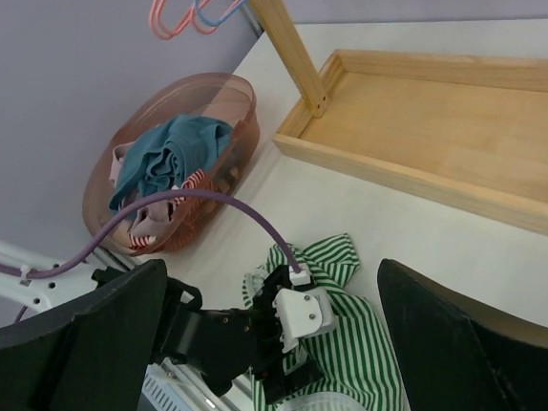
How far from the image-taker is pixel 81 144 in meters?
0.83

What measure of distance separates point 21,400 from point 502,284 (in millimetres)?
511

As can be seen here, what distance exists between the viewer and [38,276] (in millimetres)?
346

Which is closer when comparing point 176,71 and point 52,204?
point 52,204

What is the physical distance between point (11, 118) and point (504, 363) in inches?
34.47

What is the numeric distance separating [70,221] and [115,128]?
0.780 feet

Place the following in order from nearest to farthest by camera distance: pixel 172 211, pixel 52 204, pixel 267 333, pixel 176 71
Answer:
pixel 267 333, pixel 172 211, pixel 52 204, pixel 176 71

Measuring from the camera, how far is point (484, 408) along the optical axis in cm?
7.2

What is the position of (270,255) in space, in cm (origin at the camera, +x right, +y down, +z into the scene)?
(-0.5, 8.3, 61.4)

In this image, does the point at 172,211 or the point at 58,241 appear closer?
the point at 172,211

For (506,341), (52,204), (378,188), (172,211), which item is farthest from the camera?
(52,204)

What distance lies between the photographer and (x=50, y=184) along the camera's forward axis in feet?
2.64

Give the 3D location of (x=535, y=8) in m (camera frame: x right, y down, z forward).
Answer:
(0.435, -0.328, 0.622)

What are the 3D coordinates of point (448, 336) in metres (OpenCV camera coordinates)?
(0.042, 0.031, 0.088)

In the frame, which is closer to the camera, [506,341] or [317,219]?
[506,341]

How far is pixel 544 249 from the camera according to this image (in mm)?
450

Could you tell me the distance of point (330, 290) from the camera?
528mm

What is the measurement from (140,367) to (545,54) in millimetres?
727

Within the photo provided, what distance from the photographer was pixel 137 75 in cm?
86.9

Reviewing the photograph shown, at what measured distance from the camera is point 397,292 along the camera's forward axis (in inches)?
4.86

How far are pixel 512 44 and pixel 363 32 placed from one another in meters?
0.31

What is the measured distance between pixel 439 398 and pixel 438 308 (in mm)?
23

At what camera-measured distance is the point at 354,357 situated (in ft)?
1.51
